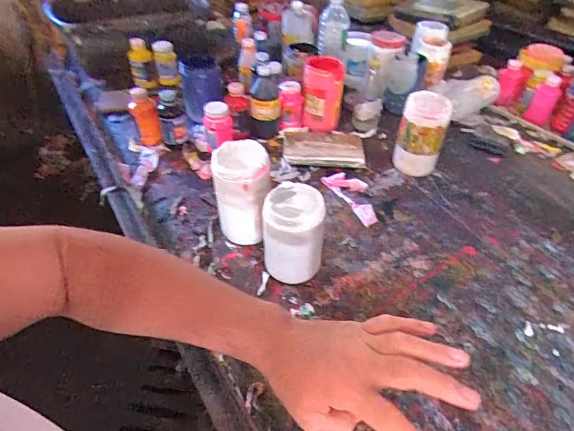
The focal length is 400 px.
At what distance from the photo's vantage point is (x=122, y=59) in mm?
1145

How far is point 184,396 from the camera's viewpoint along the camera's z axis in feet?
1.69

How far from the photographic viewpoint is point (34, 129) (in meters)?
2.32

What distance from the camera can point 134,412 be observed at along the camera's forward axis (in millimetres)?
494

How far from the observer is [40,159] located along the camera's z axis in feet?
7.81

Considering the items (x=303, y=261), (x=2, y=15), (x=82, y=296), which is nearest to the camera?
(x=82, y=296)

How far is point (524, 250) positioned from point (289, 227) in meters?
0.47

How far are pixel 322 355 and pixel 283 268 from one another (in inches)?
11.33

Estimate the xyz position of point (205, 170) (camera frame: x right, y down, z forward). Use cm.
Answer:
(-17.5, -9.8, 86.7)

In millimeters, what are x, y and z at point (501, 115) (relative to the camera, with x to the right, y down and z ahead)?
(592, -275, 1064)

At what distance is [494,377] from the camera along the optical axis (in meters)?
0.54

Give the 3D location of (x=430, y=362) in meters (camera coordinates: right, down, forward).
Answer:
(0.125, 0.127, 0.337)

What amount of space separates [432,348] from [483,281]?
1.261ft

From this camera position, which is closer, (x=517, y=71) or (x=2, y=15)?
(x=517, y=71)

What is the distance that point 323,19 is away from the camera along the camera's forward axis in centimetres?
101.0

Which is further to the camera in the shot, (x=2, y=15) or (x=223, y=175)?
(x=2, y=15)

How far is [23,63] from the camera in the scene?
2.20m

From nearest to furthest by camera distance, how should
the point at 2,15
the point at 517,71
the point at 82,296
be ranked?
the point at 82,296 → the point at 517,71 → the point at 2,15

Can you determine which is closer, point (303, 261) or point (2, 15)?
point (303, 261)

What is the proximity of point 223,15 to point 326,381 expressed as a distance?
2.24 meters

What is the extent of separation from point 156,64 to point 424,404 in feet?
3.48

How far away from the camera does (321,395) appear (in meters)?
0.34

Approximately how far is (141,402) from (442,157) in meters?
0.79
